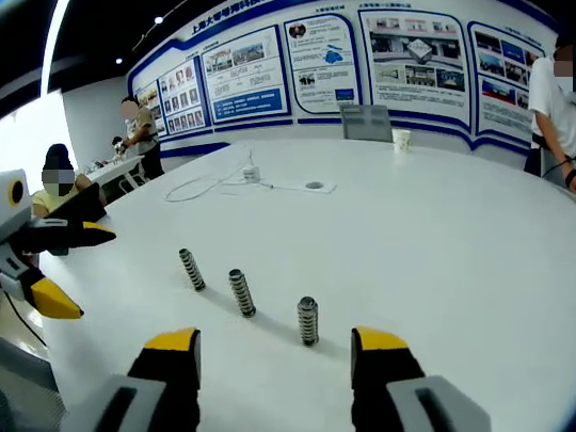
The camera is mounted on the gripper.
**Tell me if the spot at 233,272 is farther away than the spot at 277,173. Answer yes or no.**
no

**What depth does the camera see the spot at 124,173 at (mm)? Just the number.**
1742

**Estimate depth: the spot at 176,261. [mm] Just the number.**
310

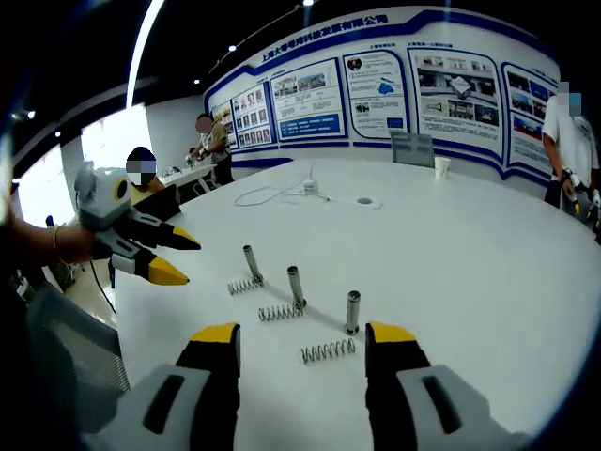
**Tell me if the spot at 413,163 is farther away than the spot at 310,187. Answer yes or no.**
yes

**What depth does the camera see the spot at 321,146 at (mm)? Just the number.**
2456

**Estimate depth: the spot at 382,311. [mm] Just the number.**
206

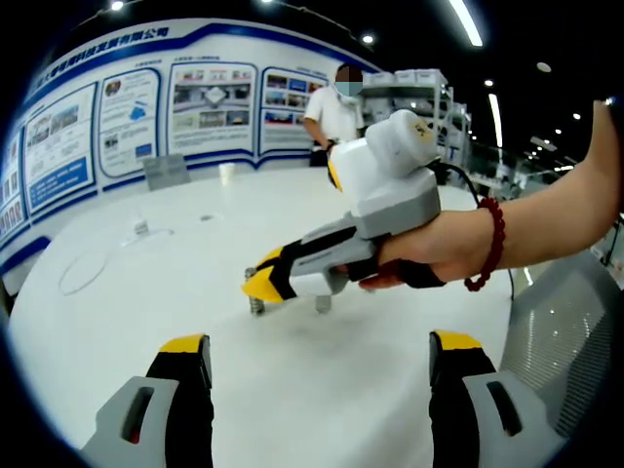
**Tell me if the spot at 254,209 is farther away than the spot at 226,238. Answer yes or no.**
yes

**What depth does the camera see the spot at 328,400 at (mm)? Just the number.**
131

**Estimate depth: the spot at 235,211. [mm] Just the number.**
513

